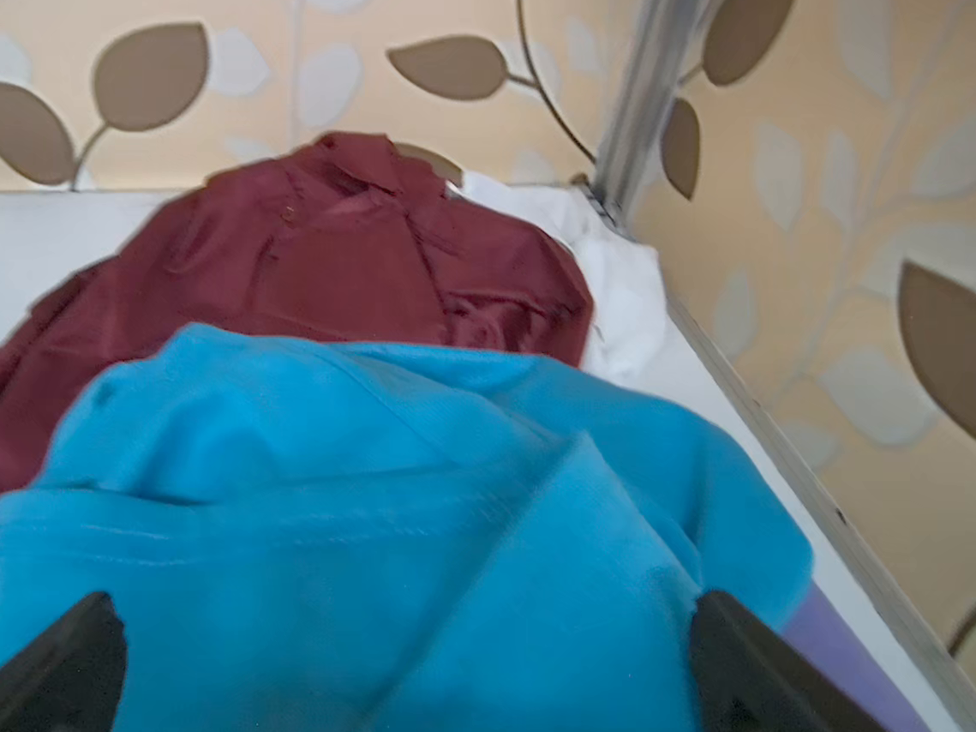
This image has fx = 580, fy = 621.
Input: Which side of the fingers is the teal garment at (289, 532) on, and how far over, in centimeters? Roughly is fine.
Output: left 3
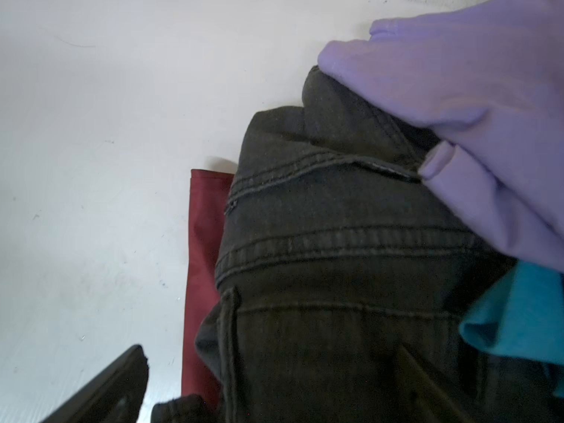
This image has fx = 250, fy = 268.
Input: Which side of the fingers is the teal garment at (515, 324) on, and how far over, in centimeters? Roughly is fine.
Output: right 10
